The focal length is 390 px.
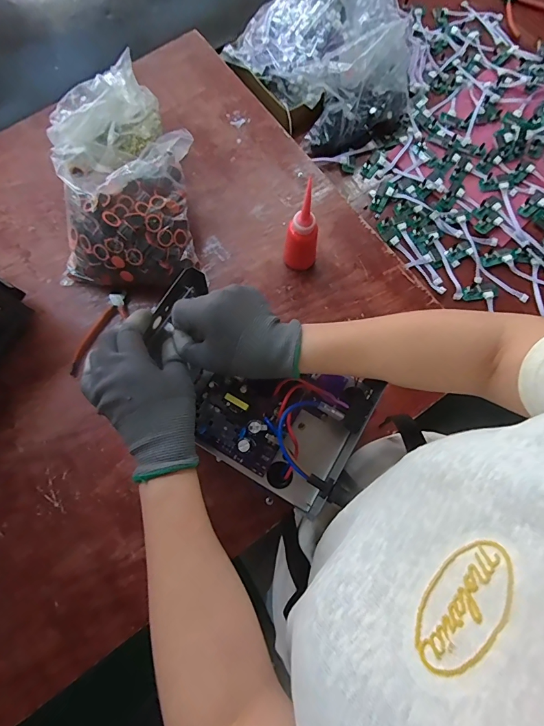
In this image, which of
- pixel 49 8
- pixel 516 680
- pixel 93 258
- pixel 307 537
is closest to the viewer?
pixel 516 680

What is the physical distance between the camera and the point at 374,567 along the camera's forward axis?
8.88 inches

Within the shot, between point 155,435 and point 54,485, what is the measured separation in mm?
299

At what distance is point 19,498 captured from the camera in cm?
51.8

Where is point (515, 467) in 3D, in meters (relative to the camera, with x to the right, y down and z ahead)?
(0.132, 0.056, 0.213)

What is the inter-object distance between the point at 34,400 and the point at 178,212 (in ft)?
1.10

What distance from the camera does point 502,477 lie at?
0.21 meters

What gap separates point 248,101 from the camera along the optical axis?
26.82 inches

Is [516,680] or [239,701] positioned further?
[239,701]

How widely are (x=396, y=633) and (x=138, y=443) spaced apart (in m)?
0.23

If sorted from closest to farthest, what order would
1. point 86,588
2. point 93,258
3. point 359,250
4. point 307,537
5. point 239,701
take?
point 239,701, point 307,537, point 86,588, point 93,258, point 359,250

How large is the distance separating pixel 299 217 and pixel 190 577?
421 millimetres

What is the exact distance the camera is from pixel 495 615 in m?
0.18

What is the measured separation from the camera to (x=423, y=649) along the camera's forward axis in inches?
7.27

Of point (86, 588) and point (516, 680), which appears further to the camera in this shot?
point (86, 588)

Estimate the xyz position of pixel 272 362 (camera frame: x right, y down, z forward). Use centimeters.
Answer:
(0.1, 0.0, 34.8)

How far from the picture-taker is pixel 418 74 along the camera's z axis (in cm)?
79.1

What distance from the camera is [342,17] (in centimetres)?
73.6

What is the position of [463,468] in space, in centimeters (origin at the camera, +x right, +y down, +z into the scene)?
(11.1, 6.1, 22.9)

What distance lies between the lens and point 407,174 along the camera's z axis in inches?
29.21

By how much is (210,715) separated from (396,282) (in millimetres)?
540

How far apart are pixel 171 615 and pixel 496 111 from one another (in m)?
0.98

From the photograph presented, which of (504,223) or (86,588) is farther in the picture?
(504,223)
